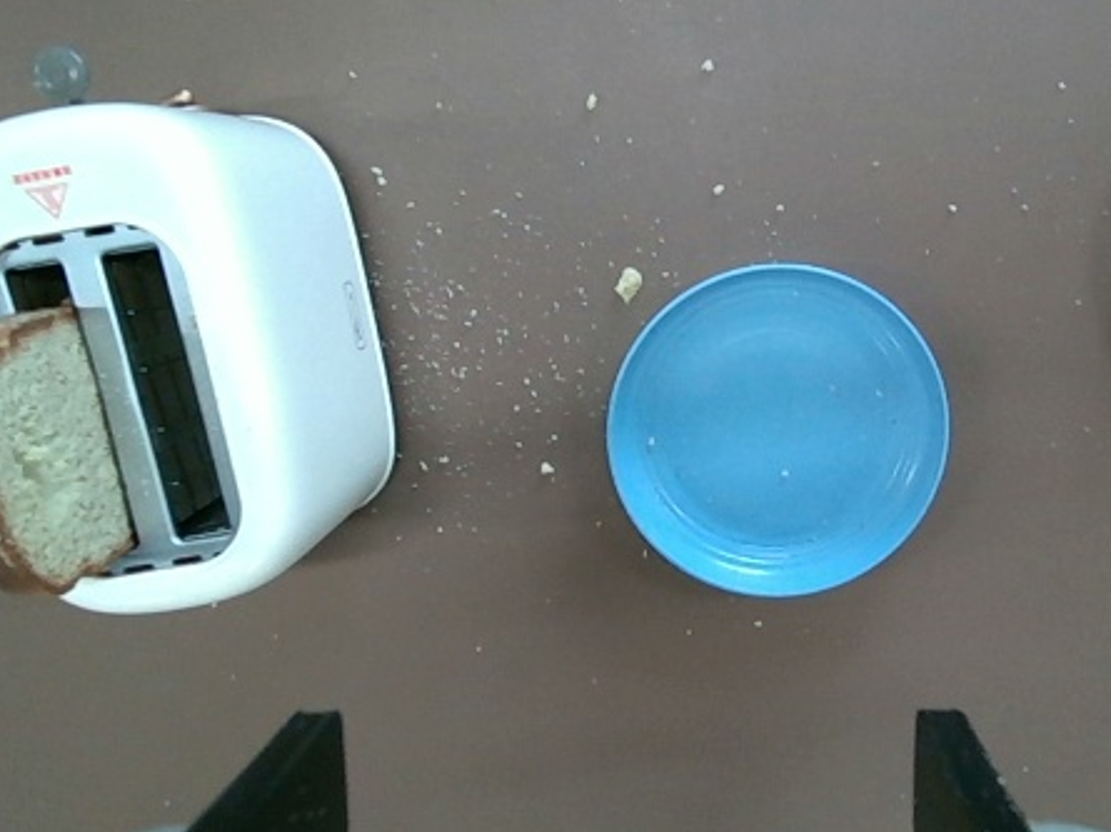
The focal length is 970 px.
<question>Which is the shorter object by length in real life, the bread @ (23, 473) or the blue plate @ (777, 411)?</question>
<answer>the bread</answer>
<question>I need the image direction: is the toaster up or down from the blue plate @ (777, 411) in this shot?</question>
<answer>up</answer>
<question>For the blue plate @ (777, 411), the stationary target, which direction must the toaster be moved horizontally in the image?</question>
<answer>right</answer>
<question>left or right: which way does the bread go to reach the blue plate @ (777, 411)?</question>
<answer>right</answer>
